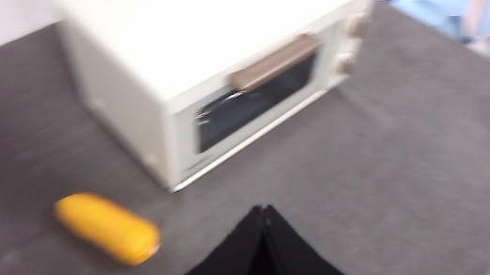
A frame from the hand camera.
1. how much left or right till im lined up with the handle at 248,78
Best guess: 1.6 centimeters left.
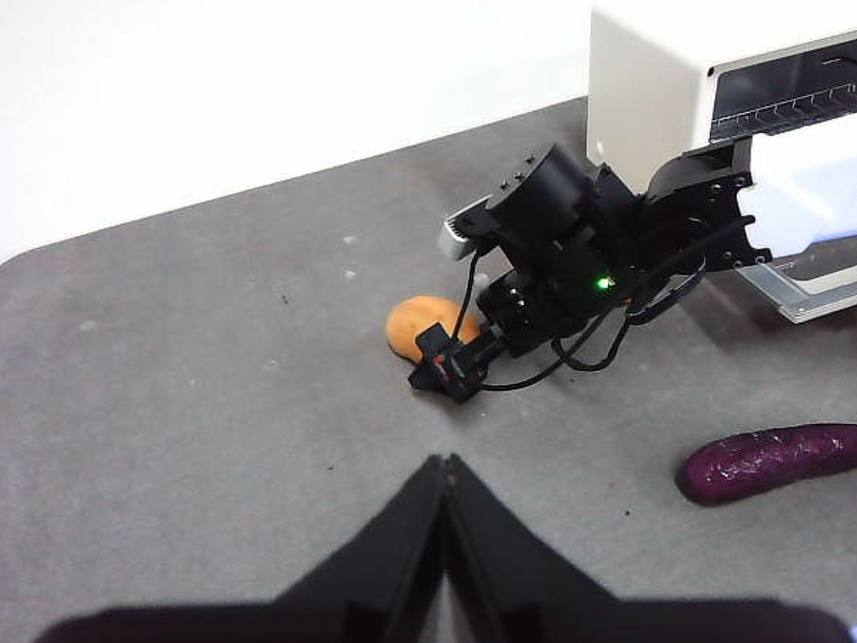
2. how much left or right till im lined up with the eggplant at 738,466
Best guess: 19.6 centimeters right.
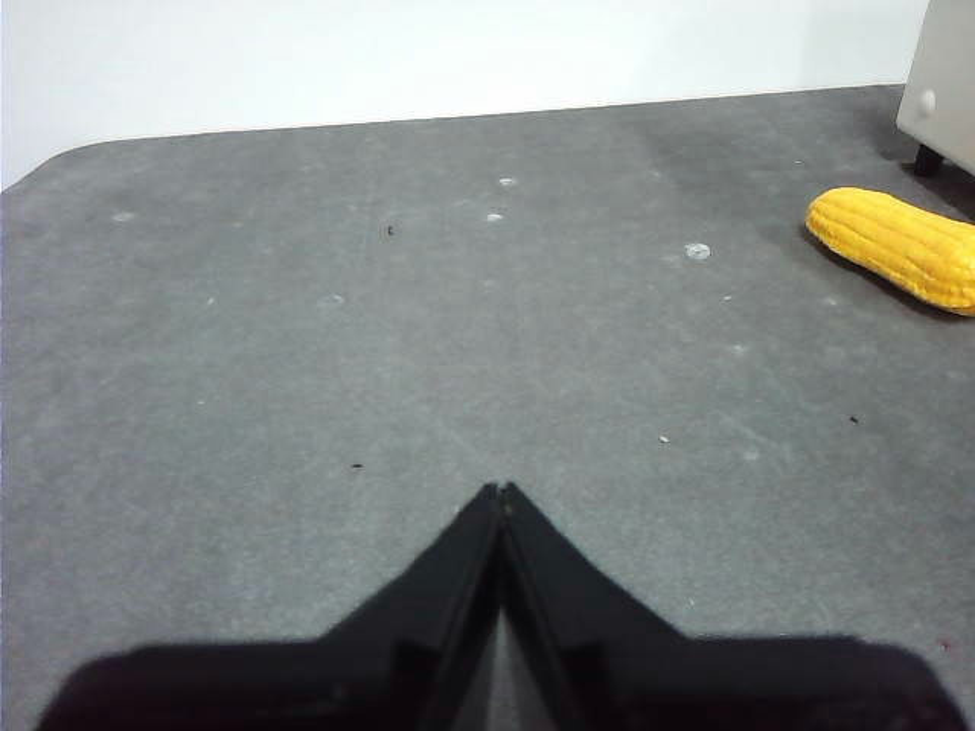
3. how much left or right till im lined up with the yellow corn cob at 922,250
Best guess: 21.9 centimeters right.
